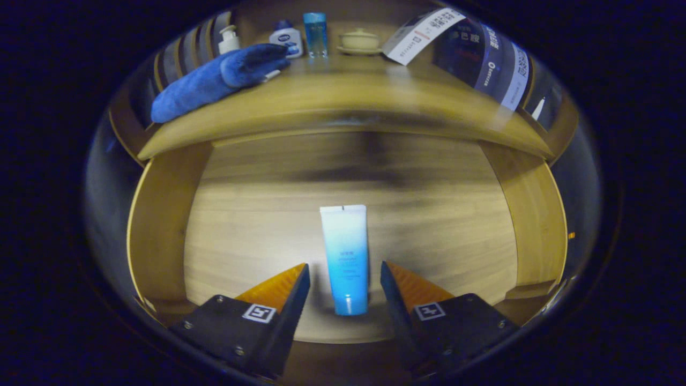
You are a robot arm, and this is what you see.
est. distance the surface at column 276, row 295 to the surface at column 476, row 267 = 0.229 m
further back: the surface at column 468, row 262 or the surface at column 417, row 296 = the surface at column 468, row 262
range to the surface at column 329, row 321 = 0.147 m
